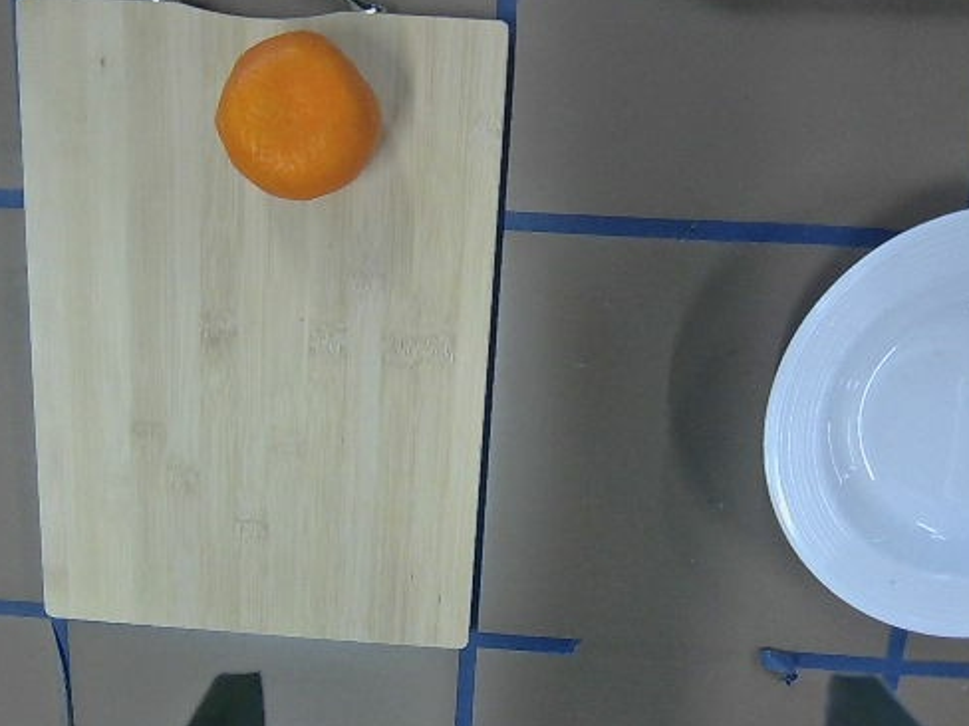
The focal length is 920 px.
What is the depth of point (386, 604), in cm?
51.5
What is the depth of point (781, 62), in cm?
44.9
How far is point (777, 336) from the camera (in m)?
0.48
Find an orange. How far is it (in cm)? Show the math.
Pixel: (298, 114)
Endpoints: (238, 59), (356, 176)
Span in pixels = √((356 − 238)² + (176 − 59)²) = 166 px
Real span ≈ 7.0 cm
Depth = focal length × real span ÷ span in pixels = 920 × 7.0 ÷ 166 = 38.8 cm
